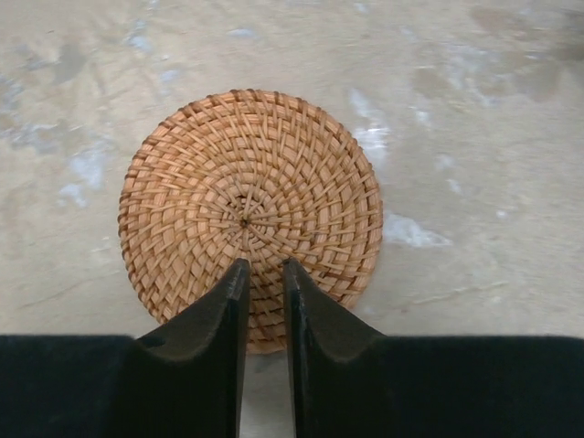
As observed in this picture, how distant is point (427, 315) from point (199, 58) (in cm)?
14.3

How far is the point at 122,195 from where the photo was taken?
0.527ft

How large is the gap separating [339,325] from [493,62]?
14.1 centimetres

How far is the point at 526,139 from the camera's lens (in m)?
0.163

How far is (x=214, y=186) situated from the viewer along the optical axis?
0.158 m

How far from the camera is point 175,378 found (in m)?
0.047

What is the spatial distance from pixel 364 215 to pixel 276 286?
0.044 meters

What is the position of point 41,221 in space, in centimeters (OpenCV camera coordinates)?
(-11.0, 0.1, 16.7)

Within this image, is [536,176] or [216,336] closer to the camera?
[216,336]

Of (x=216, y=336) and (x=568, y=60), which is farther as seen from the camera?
(x=568, y=60)

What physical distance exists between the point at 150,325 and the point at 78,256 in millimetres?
44

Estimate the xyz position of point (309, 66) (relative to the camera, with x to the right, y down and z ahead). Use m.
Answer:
(0.007, -0.065, 0.170)

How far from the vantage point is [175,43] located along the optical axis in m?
0.174

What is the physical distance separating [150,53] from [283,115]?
69mm

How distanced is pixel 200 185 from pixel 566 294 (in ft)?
0.482

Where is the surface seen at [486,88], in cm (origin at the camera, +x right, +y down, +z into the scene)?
(7.9, -5.3, 16.6)

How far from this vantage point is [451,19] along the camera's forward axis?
0.170m

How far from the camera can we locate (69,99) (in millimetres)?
173

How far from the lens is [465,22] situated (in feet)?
0.558

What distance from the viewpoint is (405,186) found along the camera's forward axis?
162 millimetres
